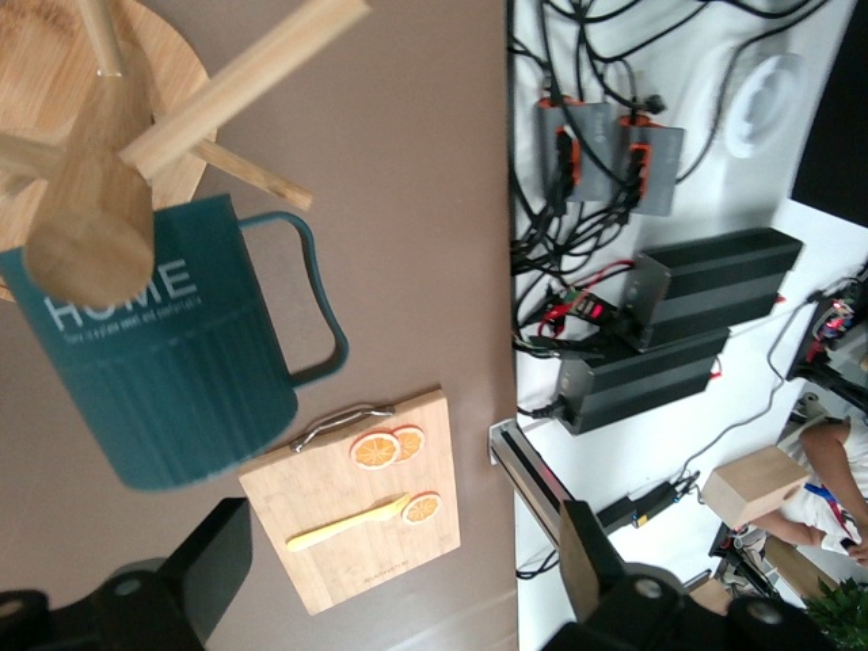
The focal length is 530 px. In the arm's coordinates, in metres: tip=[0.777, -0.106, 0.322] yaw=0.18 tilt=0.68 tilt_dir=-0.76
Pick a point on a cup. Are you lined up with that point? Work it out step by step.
Cup: at (149, 365)
Going straight down, the gripper lands at: (241, 196)
Error right in the picture ≈ -0.060 m
Error up in the picture ≈ 0.037 m (as if seen from straight overhead; perspective puts the point's pixel below the landing spot)
Picture right, in the arm's axes = (cos(yaw), sin(yaw)) = (cos(0.18), sin(0.18)) = (0.984, 0.179)
Picture up, in the arm's axes = (-sin(yaw), cos(yaw)) = (-0.179, 0.984)
Move = error right × picture right + error up × picture up = -0.060 × (0.984, 0.179) + 0.037 × (-0.179, 0.984) = (-0.066, 0.026) m
New position = tip + move = (0.777, -0.106) + (-0.066, 0.026) = (0.711, -0.080) m
Distance to move = √((-0.066)² + 0.026²) = 0.071 m
Lined up (within 0.02 m)? 0.071 ≥ 0.02, so no
